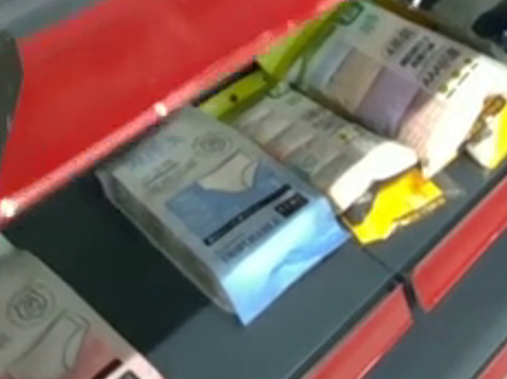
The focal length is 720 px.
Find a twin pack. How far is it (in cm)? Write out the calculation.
Pixel: (224, 209)
Edge pixels: (171, 257), (270, 158)
Apparent span = sqrt((270 - 171)^2 + (257 - 158)^2) = 140 px
True span: about 12.4 cm
Distance from the camera = focal length * true span / apparent span = 720 * 12.4 / 140 = 63.8 cm
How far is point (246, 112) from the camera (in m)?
0.728
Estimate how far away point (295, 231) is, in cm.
60.0
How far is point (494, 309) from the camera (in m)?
0.977
